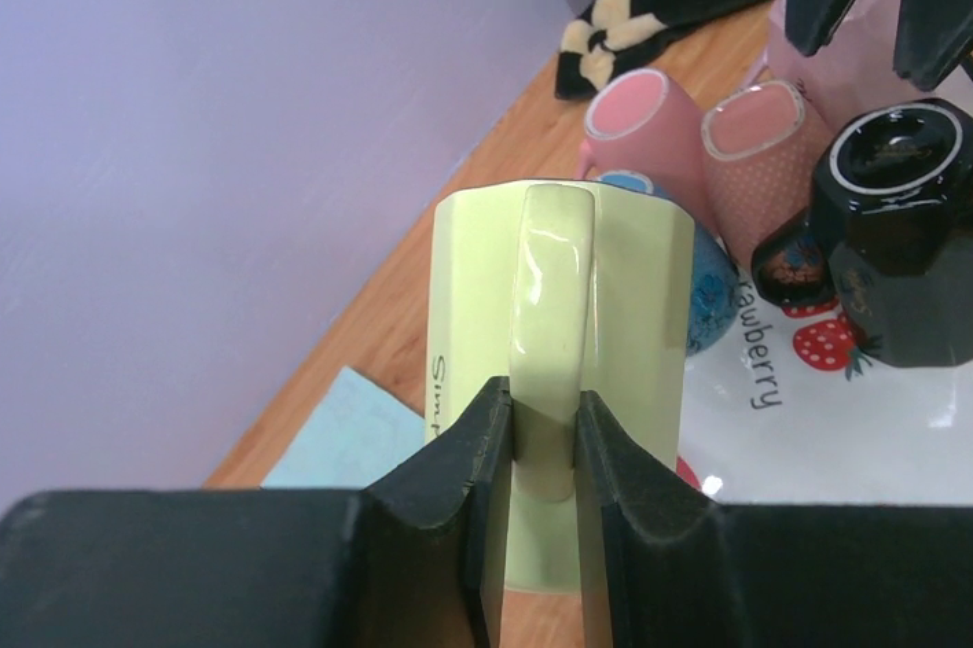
1. If someone behind the camera can't find the handle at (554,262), should I say check to the left or right of the black mug?
Left
2. A person stands opposite the camera, facing it. Is 'reach left from the handle' the right advice for getting the black mug?
Yes
